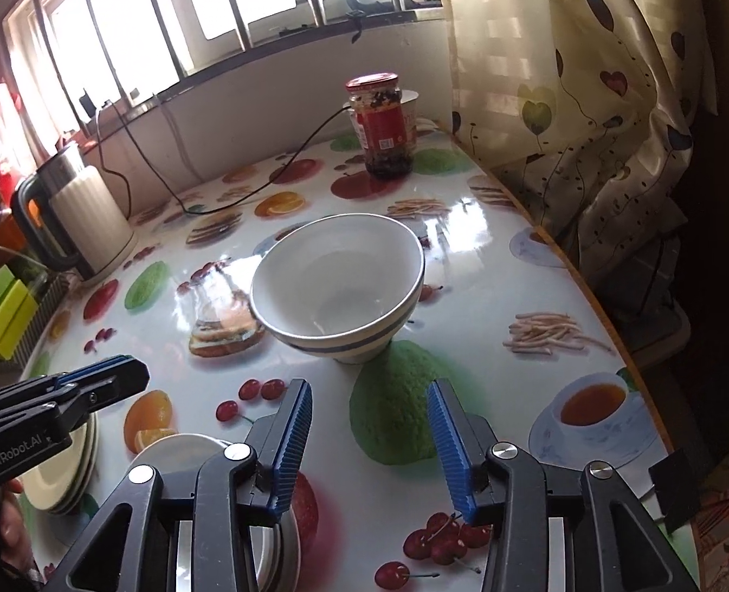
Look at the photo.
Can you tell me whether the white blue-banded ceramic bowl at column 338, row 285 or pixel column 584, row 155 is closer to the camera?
The white blue-banded ceramic bowl at column 338, row 285
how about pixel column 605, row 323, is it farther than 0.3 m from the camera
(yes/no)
No
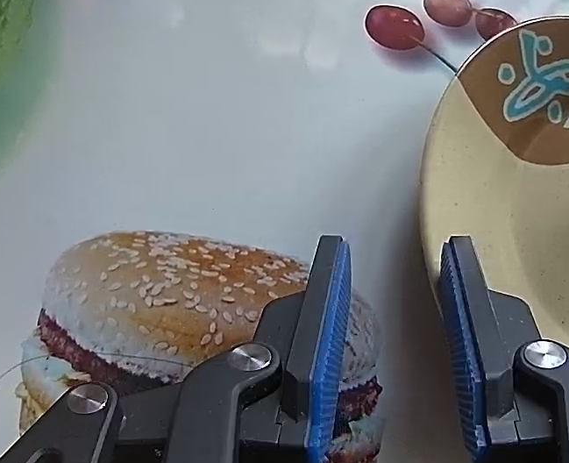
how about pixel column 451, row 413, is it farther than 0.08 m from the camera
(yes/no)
Yes
